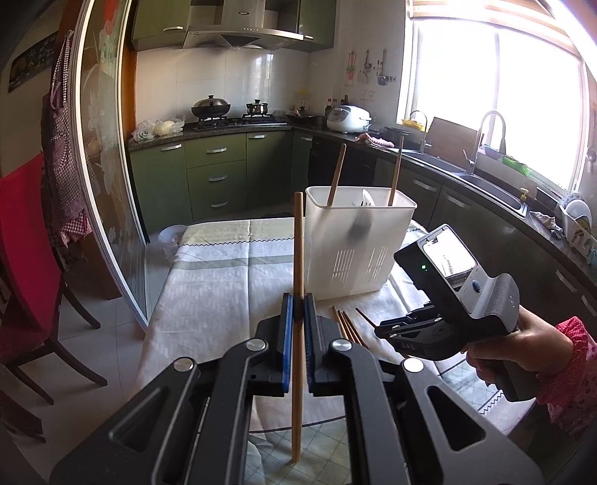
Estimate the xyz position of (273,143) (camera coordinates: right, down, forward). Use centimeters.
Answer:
(-18.1, -80.3, 170.4)

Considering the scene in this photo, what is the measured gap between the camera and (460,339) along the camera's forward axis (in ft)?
0.439

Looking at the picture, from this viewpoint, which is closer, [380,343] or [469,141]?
[380,343]

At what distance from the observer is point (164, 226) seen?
1600mm

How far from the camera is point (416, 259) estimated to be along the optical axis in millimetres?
168

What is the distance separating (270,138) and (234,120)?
387 mm

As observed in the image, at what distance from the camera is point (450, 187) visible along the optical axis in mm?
799

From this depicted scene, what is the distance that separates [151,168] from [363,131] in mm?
1557

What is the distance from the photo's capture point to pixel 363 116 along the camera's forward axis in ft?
4.801

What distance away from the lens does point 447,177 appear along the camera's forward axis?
0.802 meters

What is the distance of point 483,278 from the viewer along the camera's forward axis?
0.162 meters

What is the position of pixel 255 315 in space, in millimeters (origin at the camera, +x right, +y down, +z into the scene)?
(-58, 100, 311)

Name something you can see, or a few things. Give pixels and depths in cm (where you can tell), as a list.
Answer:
- cloth-covered table (223, 283): 35.9 cm
- pink sleeve (567, 380)
- long pale wooden chopstick (297, 261): 13.6 cm

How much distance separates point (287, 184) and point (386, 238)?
5.920ft

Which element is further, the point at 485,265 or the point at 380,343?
the point at 485,265

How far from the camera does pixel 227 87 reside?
1.692 metres

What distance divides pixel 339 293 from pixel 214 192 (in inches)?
62.72

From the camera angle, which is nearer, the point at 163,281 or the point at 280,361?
the point at 280,361
